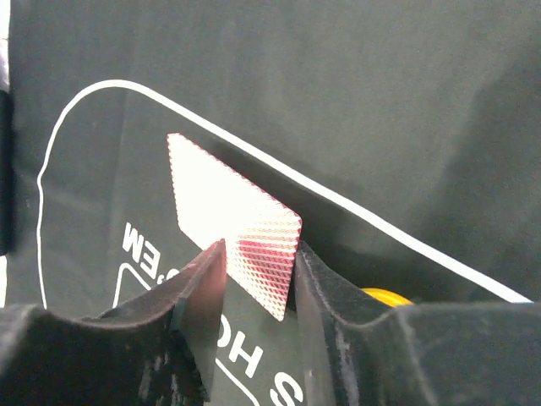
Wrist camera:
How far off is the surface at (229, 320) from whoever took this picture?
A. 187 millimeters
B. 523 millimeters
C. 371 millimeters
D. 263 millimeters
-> A
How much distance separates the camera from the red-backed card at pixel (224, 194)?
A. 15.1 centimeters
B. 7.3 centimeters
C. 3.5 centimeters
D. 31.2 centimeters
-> A
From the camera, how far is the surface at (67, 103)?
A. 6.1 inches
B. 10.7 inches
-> B
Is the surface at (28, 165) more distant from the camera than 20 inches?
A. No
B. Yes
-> A
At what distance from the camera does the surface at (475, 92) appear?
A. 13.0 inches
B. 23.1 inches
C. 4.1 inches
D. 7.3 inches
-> C
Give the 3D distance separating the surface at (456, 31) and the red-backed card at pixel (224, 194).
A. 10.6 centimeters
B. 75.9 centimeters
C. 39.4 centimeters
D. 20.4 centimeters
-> A
